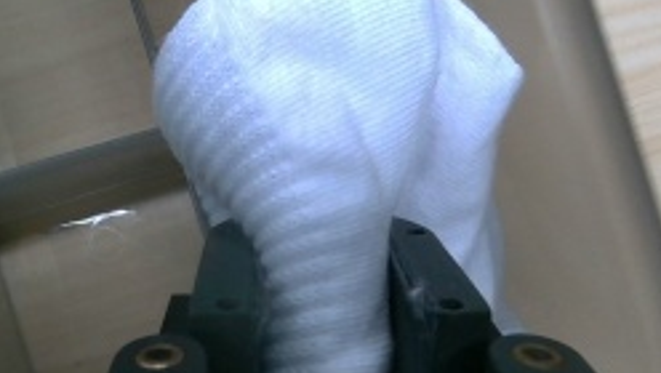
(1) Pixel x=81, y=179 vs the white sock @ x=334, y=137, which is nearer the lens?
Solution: The white sock @ x=334, y=137 sits closer.
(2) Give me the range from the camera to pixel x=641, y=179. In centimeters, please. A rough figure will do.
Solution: It's roughly 19 cm from the lens.
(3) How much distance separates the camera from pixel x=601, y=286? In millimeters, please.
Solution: 180 mm from the camera.
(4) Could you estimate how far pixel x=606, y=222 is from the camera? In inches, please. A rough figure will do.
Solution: It's 7 in away.
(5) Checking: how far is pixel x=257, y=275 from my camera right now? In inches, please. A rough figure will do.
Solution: It's 3 in away.
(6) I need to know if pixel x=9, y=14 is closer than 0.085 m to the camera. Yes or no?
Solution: No.
